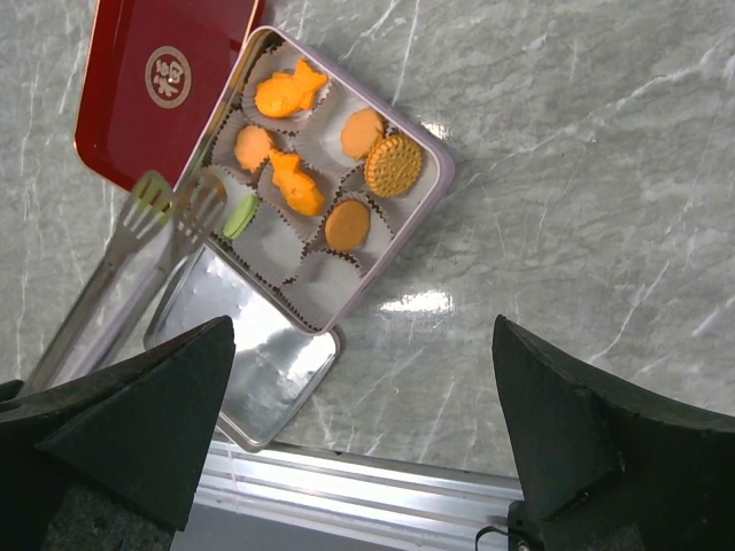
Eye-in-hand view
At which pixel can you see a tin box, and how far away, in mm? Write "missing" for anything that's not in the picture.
(443, 172), 322 millimeters

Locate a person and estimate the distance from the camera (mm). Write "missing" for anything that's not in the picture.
missing

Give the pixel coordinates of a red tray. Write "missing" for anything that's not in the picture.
(161, 92)

